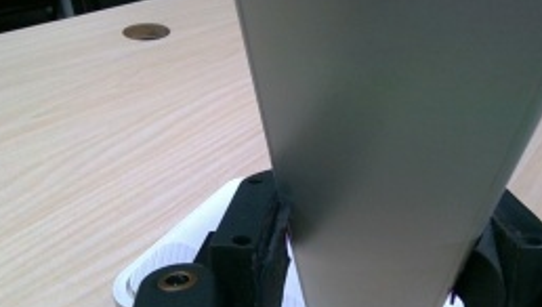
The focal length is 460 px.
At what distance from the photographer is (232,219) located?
8.5 centimetres

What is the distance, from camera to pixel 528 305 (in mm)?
72

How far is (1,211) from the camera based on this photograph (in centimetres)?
29.3

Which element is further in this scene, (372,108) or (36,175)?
(36,175)

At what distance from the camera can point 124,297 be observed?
0.238 meters

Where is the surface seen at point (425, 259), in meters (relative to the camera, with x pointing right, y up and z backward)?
(0.030, -0.020, -0.084)

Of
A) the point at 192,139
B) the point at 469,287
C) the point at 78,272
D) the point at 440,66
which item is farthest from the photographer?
the point at 192,139

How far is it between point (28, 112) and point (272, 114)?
1.189ft

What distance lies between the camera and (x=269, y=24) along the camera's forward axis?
0.062 m

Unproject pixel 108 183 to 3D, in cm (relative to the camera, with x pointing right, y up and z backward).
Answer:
(-10.7, -2.1, -31.7)

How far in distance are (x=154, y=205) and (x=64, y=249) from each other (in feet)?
0.187

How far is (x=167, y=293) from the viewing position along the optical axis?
0.225 feet

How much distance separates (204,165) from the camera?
33.9 cm

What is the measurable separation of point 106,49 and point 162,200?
9.67 inches

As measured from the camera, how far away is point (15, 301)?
0.240 meters

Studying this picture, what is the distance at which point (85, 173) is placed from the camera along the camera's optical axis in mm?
326

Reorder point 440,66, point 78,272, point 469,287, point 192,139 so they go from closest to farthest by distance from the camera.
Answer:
1. point 440,66
2. point 469,287
3. point 78,272
4. point 192,139

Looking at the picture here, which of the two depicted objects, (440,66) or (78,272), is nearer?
(440,66)

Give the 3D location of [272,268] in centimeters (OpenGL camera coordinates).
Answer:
(0.0, -2.1, -8.3)

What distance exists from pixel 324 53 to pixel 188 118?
337mm

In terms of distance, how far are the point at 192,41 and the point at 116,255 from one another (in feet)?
1.018

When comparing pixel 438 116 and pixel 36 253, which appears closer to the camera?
pixel 438 116
